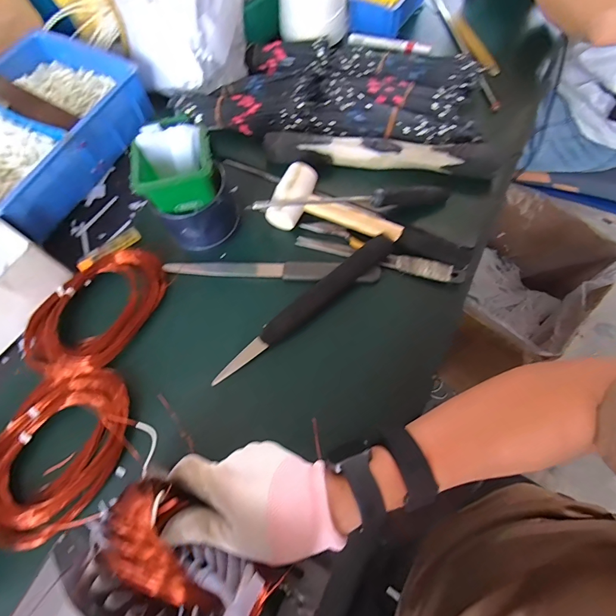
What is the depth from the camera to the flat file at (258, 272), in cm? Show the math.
Opposite edges: (162, 267), (380, 273)
Real span across the view ≈ 27.7 cm
Span in the image = sqrt((380 - 162)^2 + (273 - 267)^2) = 218 px
Focal length ≈ 350 px
Distance = focal length * real span / span in the image = 350 * 27.7 / 218 = 44.5 cm
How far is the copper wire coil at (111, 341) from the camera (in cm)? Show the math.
Opposite edges: (154, 254), (37, 372)
Real span across the view ≈ 20.6 cm
Span in the image = sqrt((154 - 37)^2 + (372 - 254)^2) = 166 px
Distance = focal length * real span / span in the image = 350 * 20.6 / 166 = 43.4 cm
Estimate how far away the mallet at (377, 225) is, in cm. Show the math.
Opposite edges: (284, 174), (463, 268)
Real span across the view ≈ 25.8 cm
Span in the image = sqrt((463 - 284)^2 + (268 - 174)^2) = 202 px
Distance = focal length * real span / span in the image = 350 * 25.8 / 202 = 44.7 cm
